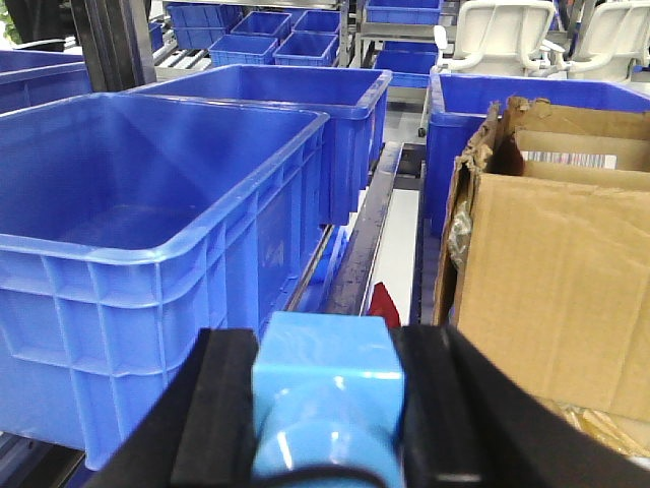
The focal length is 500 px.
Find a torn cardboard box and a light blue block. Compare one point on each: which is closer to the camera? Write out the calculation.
Torn cardboard box: pixel (555, 265), depth: about 30.2 cm
Light blue block: pixel (327, 392), depth: about 9.5 cm
Compare the depths: 9.5 < 30.2
Closer to the camera: light blue block
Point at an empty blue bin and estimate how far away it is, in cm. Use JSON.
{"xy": [132, 234], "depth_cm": 65.8}
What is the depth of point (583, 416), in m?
0.334
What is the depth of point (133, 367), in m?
0.279
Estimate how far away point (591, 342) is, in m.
0.312
